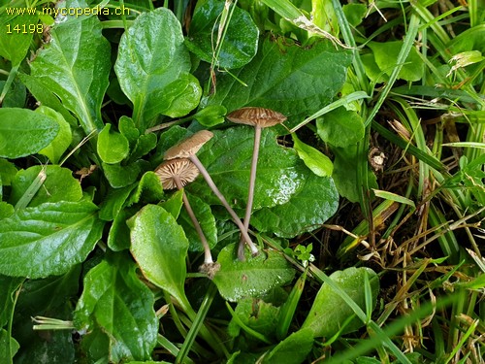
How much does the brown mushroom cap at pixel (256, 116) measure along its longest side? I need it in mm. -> 19 mm.
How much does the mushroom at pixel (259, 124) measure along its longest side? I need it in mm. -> 50 mm.
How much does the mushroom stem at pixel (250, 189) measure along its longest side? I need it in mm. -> 46 mm.
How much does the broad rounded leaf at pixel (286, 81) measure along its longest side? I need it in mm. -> 54 mm.
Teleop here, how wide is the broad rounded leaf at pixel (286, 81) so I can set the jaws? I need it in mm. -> 31 mm.
